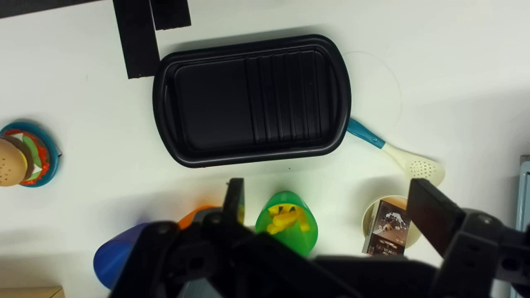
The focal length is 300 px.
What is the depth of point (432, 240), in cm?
13.6
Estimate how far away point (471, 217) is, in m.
0.116
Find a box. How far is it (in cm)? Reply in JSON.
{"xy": [385, 241], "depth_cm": 38.6}
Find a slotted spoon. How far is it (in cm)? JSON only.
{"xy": [420, 168], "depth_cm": 41.9}
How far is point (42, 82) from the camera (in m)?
0.451
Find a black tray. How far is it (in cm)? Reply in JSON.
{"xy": [253, 98], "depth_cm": 42.0}
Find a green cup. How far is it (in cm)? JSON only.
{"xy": [300, 240], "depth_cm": 40.6}
